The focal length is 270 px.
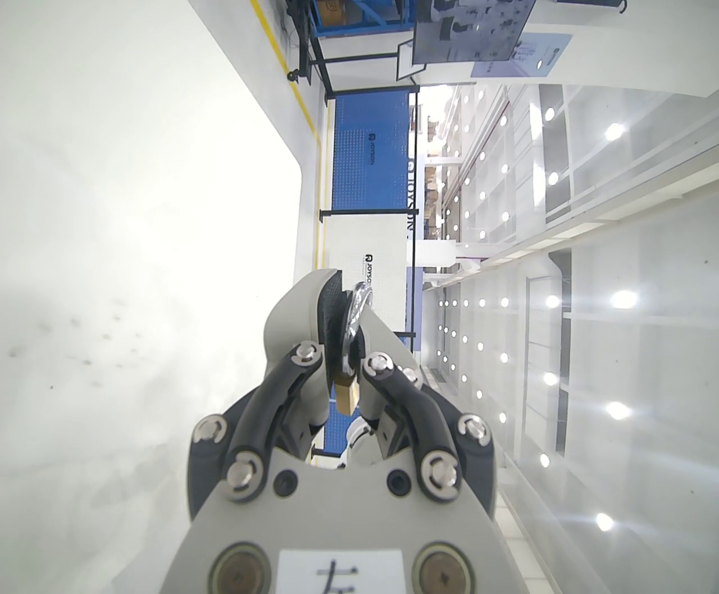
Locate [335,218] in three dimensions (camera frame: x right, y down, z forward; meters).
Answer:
(-0.178, -0.965, 3.318)

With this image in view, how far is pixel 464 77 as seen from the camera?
9.607ft

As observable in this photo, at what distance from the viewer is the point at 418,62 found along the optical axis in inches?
86.66

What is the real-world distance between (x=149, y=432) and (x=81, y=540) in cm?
9.9

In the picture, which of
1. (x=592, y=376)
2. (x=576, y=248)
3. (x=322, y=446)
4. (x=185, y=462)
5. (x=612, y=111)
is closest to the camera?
(x=185, y=462)

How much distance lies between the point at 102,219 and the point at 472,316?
10002mm

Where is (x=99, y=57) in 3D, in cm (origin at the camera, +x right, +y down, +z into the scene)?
(-19.5, -18.6, 18.3)

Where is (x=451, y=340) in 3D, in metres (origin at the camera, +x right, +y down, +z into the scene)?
(3.738, 1.575, 9.763)

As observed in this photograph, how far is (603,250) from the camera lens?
524.0cm

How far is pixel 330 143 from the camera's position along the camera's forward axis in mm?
3331

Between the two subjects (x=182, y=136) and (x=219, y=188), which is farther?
(x=219, y=188)

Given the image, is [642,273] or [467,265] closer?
[642,273]

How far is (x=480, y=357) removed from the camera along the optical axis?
855.7 cm

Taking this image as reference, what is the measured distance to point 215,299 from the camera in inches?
14.46

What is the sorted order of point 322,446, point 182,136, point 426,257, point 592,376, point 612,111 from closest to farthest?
point 182,136, point 322,446, point 612,111, point 592,376, point 426,257

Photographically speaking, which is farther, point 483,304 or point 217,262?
point 483,304

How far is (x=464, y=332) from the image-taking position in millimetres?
9466

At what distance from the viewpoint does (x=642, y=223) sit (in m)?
4.522

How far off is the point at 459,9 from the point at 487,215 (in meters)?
7.127

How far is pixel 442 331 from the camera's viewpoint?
387.94 inches

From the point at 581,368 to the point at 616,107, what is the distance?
5075mm

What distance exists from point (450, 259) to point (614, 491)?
6288mm

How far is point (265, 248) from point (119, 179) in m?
0.292
